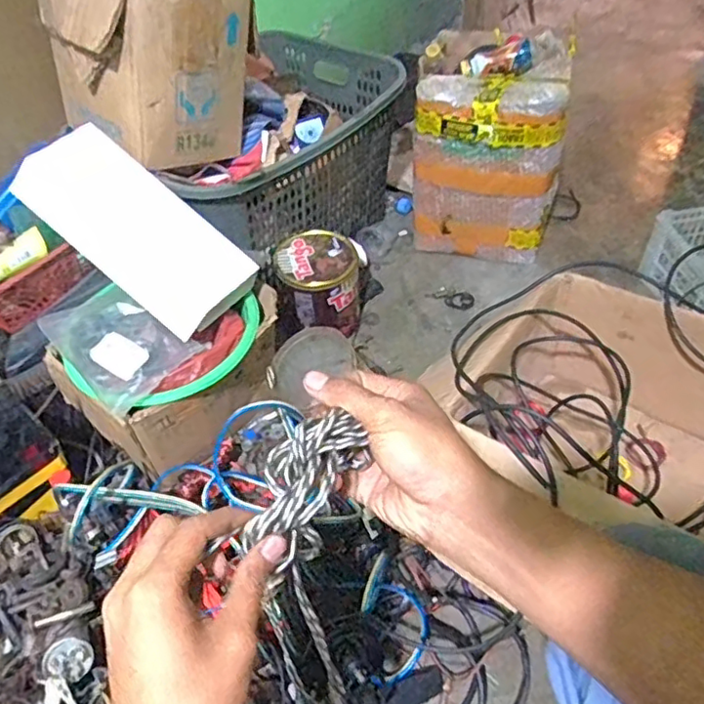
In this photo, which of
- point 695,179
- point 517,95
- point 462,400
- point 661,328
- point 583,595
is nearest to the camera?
point 583,595

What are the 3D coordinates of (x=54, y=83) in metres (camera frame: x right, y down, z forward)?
(-0.503, -0.453, 1.028)

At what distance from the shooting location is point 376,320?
1138 mm

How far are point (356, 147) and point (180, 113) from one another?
1.043 feet

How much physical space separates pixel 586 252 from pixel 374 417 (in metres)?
0.963

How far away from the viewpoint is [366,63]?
112.0cm

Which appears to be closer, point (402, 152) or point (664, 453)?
point (664, 453)

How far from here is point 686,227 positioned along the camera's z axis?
3.570 ft

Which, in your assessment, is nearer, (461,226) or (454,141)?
(454,141)

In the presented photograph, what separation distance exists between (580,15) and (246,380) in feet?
5.336

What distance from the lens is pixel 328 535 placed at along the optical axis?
69.4cm

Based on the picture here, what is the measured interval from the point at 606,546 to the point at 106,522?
0.703 meters

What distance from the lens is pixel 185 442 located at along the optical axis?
0.886m

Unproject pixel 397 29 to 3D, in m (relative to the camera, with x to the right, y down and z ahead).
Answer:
(0.122, -0.855, 1.614)

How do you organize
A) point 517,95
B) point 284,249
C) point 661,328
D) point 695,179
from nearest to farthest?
point 661,328 < point 517,95 < point 284,249 < point 695,179

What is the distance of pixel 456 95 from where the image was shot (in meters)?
1.002

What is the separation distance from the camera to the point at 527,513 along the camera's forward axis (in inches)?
13.47

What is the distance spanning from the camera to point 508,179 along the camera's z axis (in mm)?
1056

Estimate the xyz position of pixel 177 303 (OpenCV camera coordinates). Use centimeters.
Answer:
(-24.3, -6.8, 84.5)

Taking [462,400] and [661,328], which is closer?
[462,400]

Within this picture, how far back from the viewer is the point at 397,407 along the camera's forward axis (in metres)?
0.361

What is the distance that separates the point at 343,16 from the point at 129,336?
3.446 ft

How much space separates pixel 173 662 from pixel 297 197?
0.849m
